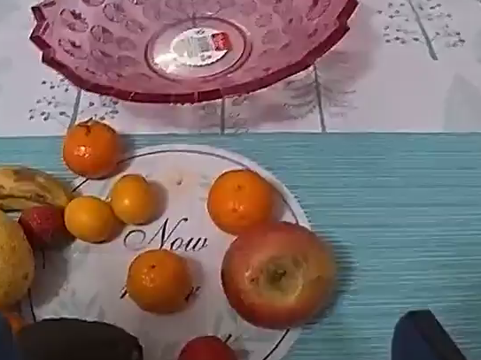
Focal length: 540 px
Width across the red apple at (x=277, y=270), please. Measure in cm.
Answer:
Approximately 6.6 cm.
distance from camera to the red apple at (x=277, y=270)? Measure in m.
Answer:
Approximately 0.298 m.
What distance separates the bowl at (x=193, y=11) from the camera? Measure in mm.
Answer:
Approximately 530 mm.
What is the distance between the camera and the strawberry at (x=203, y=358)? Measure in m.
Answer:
Approximately 0.295 m.
